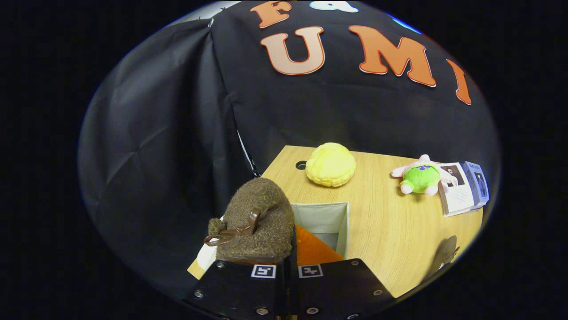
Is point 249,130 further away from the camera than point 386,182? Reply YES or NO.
YES
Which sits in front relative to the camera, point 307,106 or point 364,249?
point 364,249
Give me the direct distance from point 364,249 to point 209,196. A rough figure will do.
838 mm
